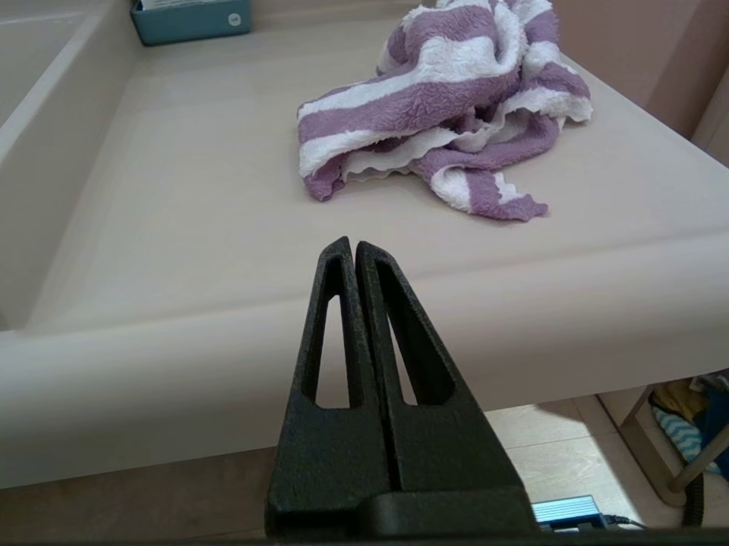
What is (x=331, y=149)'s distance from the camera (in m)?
0.261

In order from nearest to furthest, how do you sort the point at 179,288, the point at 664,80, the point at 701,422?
1. the point at 179,288
2. the point at 664,80
3. the point at 701,422

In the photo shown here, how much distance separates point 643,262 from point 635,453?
911 millimetres

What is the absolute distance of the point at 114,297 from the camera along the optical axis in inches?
8.91

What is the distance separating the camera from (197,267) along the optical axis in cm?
23.9

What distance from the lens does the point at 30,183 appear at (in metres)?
0.240

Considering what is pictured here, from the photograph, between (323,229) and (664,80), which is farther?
(664,80)

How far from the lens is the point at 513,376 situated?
0.798 feet

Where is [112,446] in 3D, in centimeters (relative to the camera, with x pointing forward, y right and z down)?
(21.8, -11.8, 8.1)

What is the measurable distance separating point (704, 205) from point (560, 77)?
10.7 centimetres

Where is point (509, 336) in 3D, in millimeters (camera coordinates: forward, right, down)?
(227, 65, 29)

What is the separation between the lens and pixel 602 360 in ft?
0.818

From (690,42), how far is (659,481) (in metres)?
0.778

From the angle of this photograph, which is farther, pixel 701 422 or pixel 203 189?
pixel 701 422

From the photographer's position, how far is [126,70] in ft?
1.285

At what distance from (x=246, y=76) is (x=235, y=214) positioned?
17.2 cm

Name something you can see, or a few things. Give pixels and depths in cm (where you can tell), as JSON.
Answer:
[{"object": "paper card", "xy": [162, 3]}, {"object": "counter", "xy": [200, 189], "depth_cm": 28.3}]

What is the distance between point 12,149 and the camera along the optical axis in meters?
0.233
